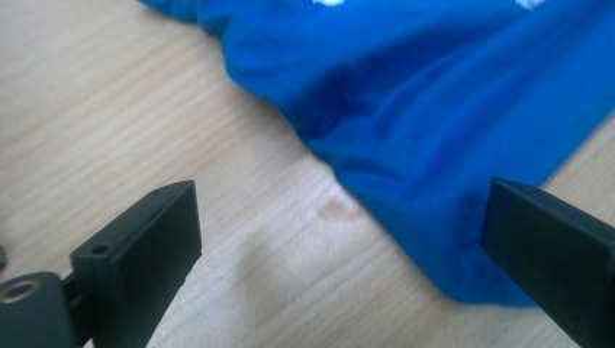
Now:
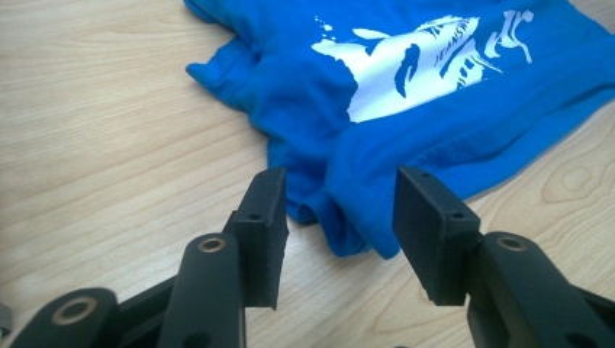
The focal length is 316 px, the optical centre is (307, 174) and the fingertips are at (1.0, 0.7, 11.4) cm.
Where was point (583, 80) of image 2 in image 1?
out of view
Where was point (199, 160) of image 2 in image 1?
[157, 81]
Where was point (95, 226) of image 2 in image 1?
[65, 163]
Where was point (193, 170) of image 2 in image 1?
[153, 92]
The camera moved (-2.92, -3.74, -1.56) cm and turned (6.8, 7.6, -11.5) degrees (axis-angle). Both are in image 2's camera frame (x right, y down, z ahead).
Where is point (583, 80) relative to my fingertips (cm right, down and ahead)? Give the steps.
Match in image 1: out of view, so can't triangulate
Estimated depth ~ 22.3 cm
Right of the camera ~ 19.7 cm
Down from the camera ~ -6.7 cm
Offset = (right, down, depth) - fingertips = (19.7, -6.7, 22.3) - (1.0, 0.7, 11.4) = (18.7, -7.4, 10.9) cm
If I closed now, would that point be between the fingertips? no
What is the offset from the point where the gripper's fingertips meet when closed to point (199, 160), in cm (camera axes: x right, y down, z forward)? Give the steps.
Match in image 1: (157, 81)
Lens distortion: small
Without the rotation = (157, 81) rotated by (-6.8, -7.6, 11.5) degrees = (128, 82)
Shift in y = 82 - 160 = -78 px
Pixels from centre = 82 - 174 = -92 px
Depth = (focal length * move down - pixels from centre * move ahead) / shift = (316 * (-3.74) - (-92) * (-1.56)) / (-78) = (-1181.84 - 143.52) / (-78) = -1325.36 / (-78) = 17.0 cm
Right of the camera = (x - centre x) * depth / focal length = (199 - 307) * 17.0 / 316 = -5.8 cm
Down from the camera = (y - centre y) * depth / focal length = (160 - 174) * 17.0 / 316 = -0.8 cm
Offset = (right, down, depth) - fingertips = (-5.8, -0.8, 17.0) - (1.0, 0.7, 11.4) = (-6.8, -1.5, 5.6) cm
If I closed now, would that point be between the fingertips? no
